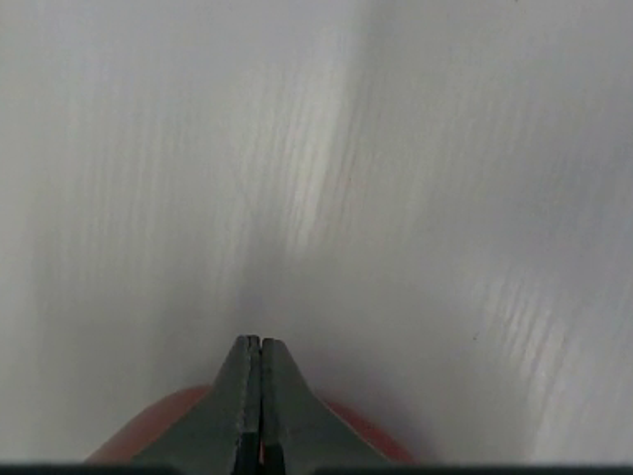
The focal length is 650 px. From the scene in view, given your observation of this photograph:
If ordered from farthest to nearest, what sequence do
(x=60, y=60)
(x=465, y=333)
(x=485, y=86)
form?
(x=60, y=60) → (x=465, y=333) → (x=485, y=86)

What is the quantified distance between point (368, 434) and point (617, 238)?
0.096m

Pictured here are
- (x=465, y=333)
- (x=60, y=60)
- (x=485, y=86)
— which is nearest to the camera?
(x=485, y=86)

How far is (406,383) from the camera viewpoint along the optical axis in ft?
0.676

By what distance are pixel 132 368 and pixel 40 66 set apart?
0.116m

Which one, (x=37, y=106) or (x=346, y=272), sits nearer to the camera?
(x=346, y=272)

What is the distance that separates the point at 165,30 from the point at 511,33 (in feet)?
0.330

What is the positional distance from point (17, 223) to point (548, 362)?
196mm

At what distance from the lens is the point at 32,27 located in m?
0.214

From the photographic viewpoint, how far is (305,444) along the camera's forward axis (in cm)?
8.3

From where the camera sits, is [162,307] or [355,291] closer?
[355,291]

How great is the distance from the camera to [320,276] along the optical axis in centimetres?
20.5

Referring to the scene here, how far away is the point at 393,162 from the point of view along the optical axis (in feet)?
0.610

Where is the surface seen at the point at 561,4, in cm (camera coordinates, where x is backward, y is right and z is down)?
(-16.0, 5.8, -5.5)

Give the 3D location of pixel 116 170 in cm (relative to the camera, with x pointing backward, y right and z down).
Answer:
(-22.0, -7.0, -2.3)

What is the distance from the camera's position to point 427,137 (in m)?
0.180

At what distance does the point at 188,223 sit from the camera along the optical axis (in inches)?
8.52

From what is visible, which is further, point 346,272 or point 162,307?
point 162,307

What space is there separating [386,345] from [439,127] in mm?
69

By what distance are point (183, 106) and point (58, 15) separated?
0.054 metres

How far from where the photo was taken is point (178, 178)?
21.2 cm

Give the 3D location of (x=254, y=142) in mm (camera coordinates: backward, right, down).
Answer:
(-199, -19, -29)

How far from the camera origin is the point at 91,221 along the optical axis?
0.231 meters
